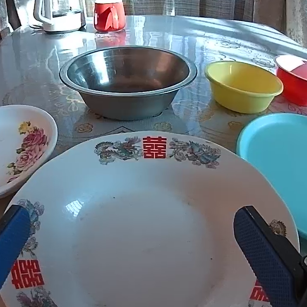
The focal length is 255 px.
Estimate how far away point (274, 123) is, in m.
0.292
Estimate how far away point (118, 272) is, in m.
0.152
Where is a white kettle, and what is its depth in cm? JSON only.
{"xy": [59, 10], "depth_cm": 69.3}
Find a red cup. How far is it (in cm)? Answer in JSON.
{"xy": [108, 16], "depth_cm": 63.2}
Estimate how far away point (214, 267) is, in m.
0.151
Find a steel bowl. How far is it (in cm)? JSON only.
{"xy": [127, 84], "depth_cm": 38.3}
